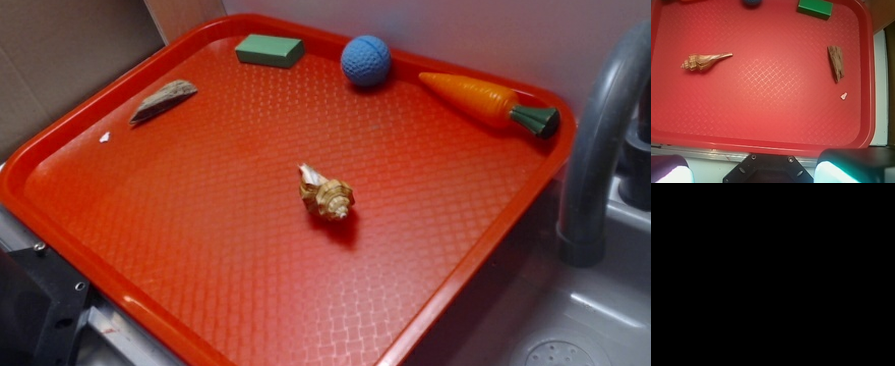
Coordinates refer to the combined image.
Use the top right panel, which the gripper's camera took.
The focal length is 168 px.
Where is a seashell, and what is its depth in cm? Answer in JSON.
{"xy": [703, 62], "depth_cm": 27.9}
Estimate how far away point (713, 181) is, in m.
0.280
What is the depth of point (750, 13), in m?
0.307
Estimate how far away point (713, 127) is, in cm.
28.7
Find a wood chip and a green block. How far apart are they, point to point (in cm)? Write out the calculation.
Wood chip: pixel (836, 63), depth ≈ 27.6 cm
Green block: pixel (815, 6), depth ≈ 29.1 cm
Gap across the image ≈ 11.1 cm
Depth gap = 29.1 − 27.6 = 1.5 cm
Total distance = √(gap across the image² + depth gap²) = √(11.1² + 1.5²) = 11.2 cm
